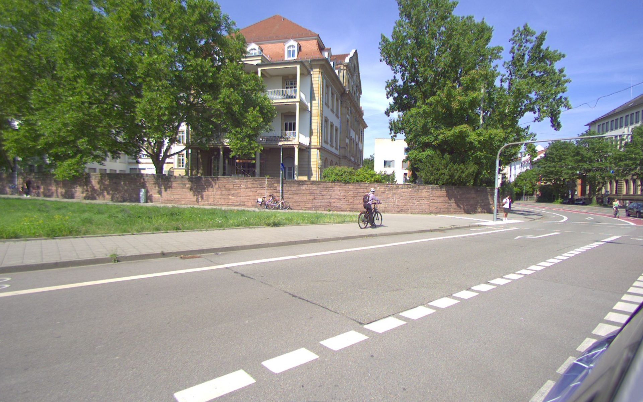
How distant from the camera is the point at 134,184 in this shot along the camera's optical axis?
91.7 feet

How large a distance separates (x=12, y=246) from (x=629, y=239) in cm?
2002

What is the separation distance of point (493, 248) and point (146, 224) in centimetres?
1160

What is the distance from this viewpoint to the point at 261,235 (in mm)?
11076

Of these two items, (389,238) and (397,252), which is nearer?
(397,252)

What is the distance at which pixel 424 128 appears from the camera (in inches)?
1142

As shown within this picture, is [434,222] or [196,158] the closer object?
[434,222]

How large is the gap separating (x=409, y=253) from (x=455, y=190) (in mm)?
20830

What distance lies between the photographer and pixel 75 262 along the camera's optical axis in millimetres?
6908

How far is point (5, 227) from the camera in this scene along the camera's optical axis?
29.2ft

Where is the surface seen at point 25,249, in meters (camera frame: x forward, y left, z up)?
(7.58, 6.64, -1.14)

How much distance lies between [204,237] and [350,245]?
4534mm

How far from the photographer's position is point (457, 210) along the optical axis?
27.9m

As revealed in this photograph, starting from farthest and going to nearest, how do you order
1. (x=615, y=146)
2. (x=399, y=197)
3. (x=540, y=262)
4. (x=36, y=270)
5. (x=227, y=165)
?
1. (x=615, y=146)
2. (x=227, y=165)
3. (x=399, y=197)
4. (x=540, y=262)
5. (x=36, y=270)

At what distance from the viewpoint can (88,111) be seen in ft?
79.1

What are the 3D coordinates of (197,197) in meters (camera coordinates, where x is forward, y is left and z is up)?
(26.22, 9.45, -0.02)

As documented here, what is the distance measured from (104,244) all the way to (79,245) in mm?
528

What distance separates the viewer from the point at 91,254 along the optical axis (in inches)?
292

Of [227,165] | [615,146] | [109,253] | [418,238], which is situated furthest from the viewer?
[615,146]

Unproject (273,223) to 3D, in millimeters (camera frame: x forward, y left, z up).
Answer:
(13476, 1776, -1038)

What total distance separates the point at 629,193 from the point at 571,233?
73900 millimetres

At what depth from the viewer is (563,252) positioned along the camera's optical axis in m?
9.69

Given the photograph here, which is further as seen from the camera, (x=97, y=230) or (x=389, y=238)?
(x=389, y=238)
